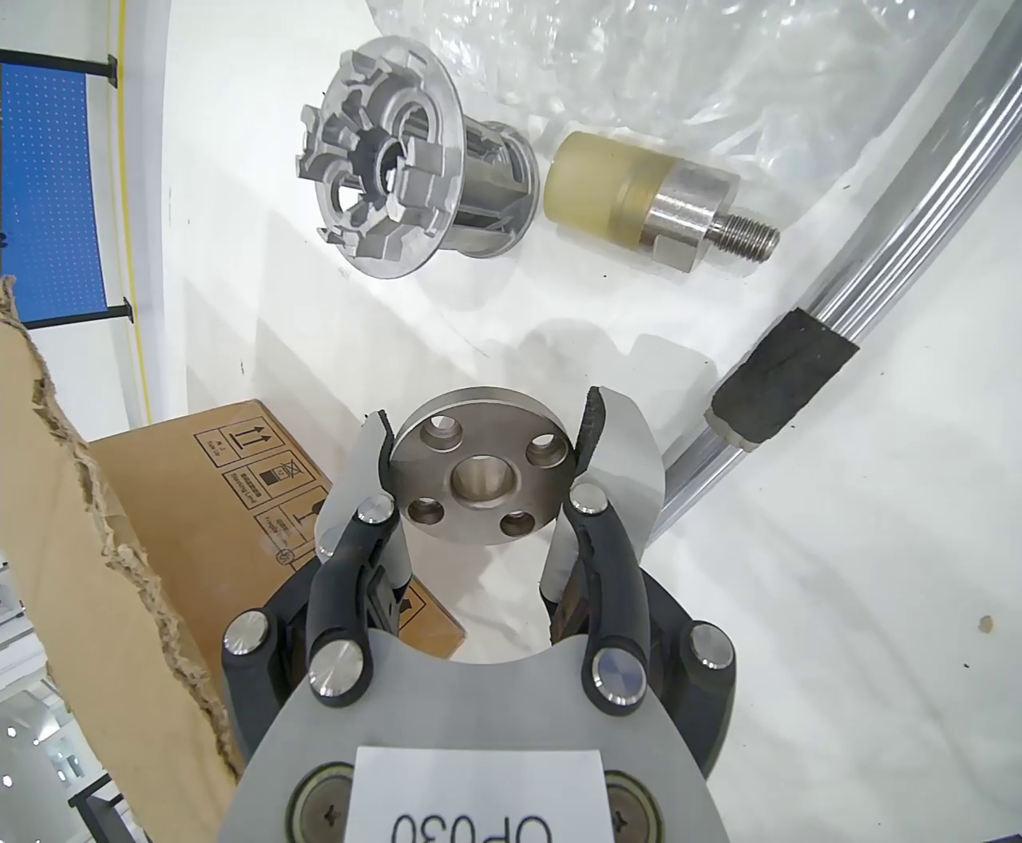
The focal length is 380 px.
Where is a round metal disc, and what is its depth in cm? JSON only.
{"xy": [483, 478], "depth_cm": 11.4}
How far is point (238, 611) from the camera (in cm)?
18.6
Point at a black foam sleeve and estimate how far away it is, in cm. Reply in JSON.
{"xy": [778, 385], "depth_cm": 9.3}
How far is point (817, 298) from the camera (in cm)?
9.1
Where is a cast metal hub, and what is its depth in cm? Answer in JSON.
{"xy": [398, 208], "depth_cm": 9.1}
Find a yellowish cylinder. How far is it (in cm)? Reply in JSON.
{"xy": [631, 199], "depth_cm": 9.5}
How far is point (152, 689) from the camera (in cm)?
8.4
